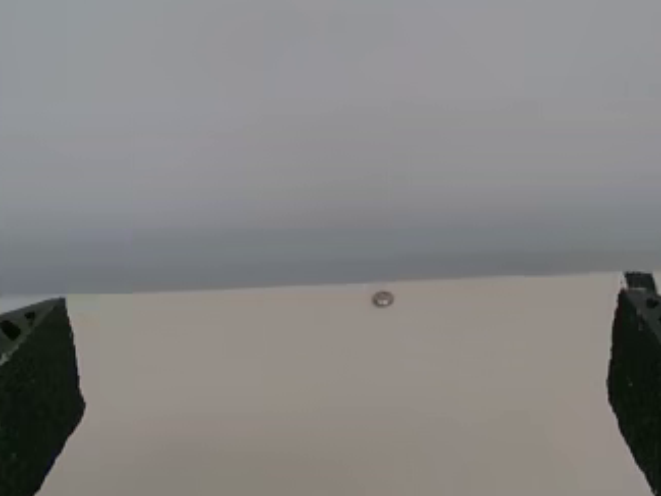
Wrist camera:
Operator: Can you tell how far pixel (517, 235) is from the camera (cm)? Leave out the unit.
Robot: 57.2
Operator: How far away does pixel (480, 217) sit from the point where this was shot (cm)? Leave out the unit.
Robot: 56.7
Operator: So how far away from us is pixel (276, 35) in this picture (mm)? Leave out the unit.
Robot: 512
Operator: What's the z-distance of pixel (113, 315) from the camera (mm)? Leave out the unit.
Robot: 566
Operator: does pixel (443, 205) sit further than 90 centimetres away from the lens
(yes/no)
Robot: No
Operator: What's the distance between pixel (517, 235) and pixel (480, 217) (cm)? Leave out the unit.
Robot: 3.1
